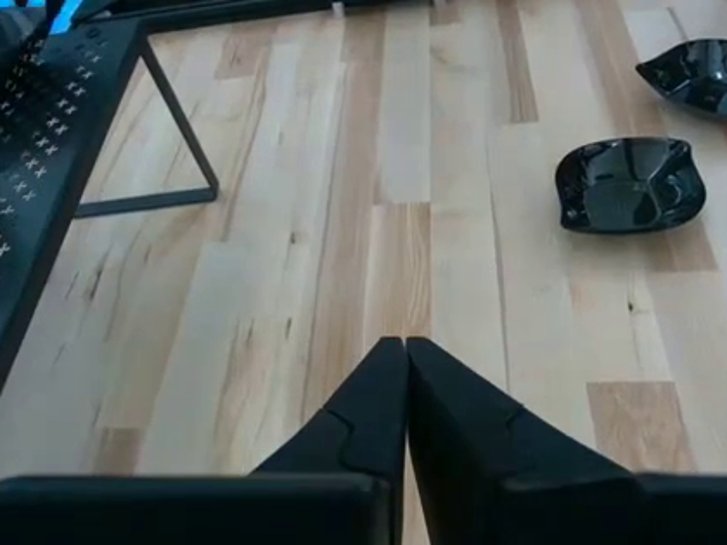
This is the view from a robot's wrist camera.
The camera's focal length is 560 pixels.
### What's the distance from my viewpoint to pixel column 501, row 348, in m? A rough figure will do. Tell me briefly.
The depth of pixel column 501, row 348 is 0.34 m.

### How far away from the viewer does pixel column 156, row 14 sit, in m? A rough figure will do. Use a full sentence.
Pixel column 156, row 14 appears at a camera distance of 0.64 m.

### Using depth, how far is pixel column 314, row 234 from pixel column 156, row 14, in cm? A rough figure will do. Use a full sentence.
The direct distance between pixel column 314, row 234 and pixel column 156, row 14 works out to 41 cm.

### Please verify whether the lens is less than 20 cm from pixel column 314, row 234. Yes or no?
No.

